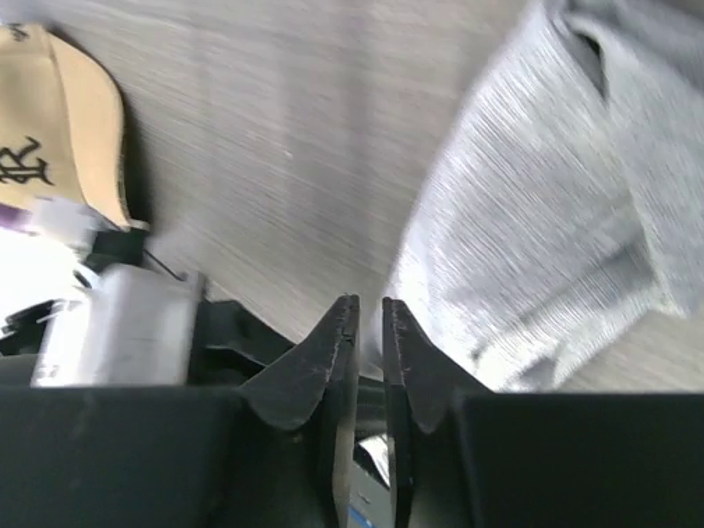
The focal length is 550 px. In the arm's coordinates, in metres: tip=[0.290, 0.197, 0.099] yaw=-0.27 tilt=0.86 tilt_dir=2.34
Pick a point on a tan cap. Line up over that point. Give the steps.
Tan cap: pixel (24, 109)
Going straight down, the gripper lands at: (529, 218)
Offset right in the image ≈ -0.431 m
Offset up in the image ≈ -0.025 m (measured in the arm's xy plane; from this camera angle, the point appears above the landing spot)
Image right, in the arm's axes = (cos(yaw), sin(yaw)) = (cos(-0.27), sin(-0.27)) = (0.964, -0.267)
Image up, in the arm's axes = (-sin(yaw), cos(yaw)) = (0.267, 0.964)
Move = offset right · image right + offset up · image up = -0.431 · (0.964, -0.267) + (-0.025) · (0.267, 0.964) = (-0.422, 0.091) m
New position = tip + move = (0.290, 0.197) + (-0.422, 0.091) = (-0.132, 0.288) m
Length of the move = √((-0.422)² + 0.091²) = 0.432 m
Lined up already (within 0.02 m)? 0.432 ≥ 0.02, so no
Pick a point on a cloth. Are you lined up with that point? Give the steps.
Cloth: pixel (625, 148)
Going straight down, the gripper lands at: (529, 218)
Offset right in the image ≈ 0.039 m
Offset up in the image ≈ 0.042 m
Image right, in the arm's axes = (cos(yaw), sin(yaw)) = (cos(-0.27), sin(-0.27)) = (0.964, -0.267)
Image up, in the arm's axes = (-sin(yaw), cos(yaw)) = (0.267, 0.964)
Move = offset right · image right + offset up · image up = 0.039 · (0.964, -0.267) + 0.042 · (0.267, 0.964) = (0.049, 0.030) m
New position = tip + move = (0.290, 0.197) + (0.049, 0.030) = (0.339, 0.227) m
Length of the move = √(0.049² + 0.030²) = 0.057 m
Lined up (within 0.02 m)? 0.057 ≥ 0.02, so no
